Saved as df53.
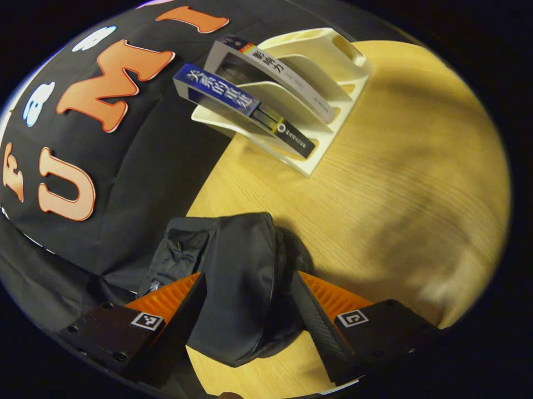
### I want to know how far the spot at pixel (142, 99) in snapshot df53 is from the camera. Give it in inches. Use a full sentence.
Relative to the camera, the spot at pixel (142, 99) in snapshot df53 sits at a depth of 14.6 in.

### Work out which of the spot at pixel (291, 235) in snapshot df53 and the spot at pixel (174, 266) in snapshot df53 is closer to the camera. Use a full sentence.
Comparing the spot at pixel (291, 235) in snapshot df53 with the spot at pixel (174, 266) in snapshot df53, the nearer to the camera is the spot at pixel (291, 235) in snapshot df53.

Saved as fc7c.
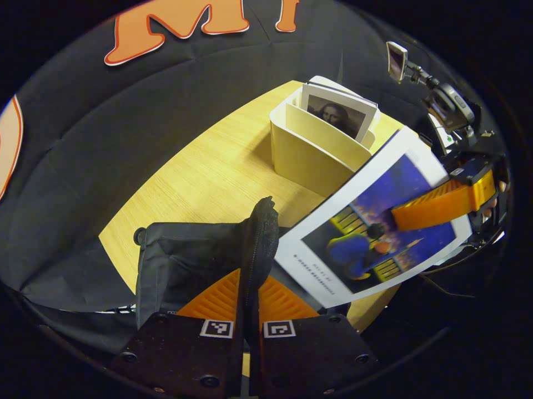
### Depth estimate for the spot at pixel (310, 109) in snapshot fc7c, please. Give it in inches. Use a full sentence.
The spot at pixel (310, 109) in snapshot fc7c sits 13.7 in from the camera.

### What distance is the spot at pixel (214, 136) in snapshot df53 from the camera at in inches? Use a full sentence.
By my estimate, the spot at pixel (214, 136) in snapshot df53 is 23.6 in from the camera.

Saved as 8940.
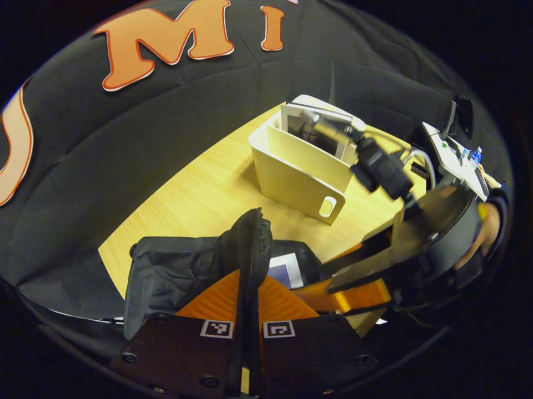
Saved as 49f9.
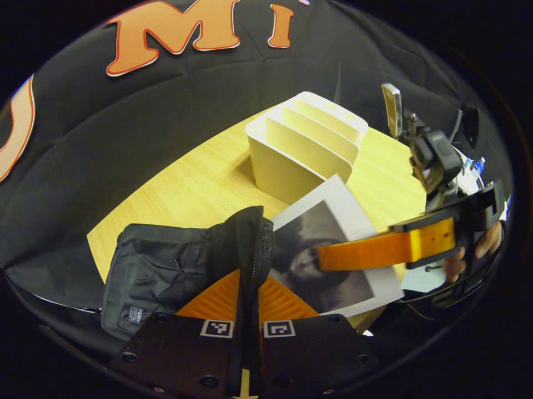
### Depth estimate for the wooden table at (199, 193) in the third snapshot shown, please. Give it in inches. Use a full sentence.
The wooden table at (199, 193) in the third snapshot shown has a depth from the camera of 20.1 in.

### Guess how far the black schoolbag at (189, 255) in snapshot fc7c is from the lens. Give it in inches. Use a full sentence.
Looking through the camera, the black schoolbag at (189, 255) in snapshot fc7c is about 11.6 in away.

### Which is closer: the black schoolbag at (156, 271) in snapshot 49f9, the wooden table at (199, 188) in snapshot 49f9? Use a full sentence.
Between the black schoolbag at (156, 271) in snapshot 49f9 and the wooden table at (199, 188) in snapshot 49f9, the one more in the foreground is the black schoolbag.

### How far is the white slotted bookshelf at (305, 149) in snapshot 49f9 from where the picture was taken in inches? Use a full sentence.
The z-distance from the camera to the white slotted bookshelf at (305, 149) in snapshot 49f9 is 14.9 in.

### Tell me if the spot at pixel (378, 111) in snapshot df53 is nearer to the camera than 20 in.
yep

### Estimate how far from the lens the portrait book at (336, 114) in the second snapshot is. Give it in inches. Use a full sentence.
Relative to the camera, the portrait book at (336, 114) in the second snapshot sits at a depth of 12.6 in.

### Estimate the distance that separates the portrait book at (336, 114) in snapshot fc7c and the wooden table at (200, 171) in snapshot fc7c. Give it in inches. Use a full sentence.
distance from the portrait book at (336, 114) in snapshot fc7c to the wooden table at (200, 171) in snapshot fc7c is roughly 15.7 in

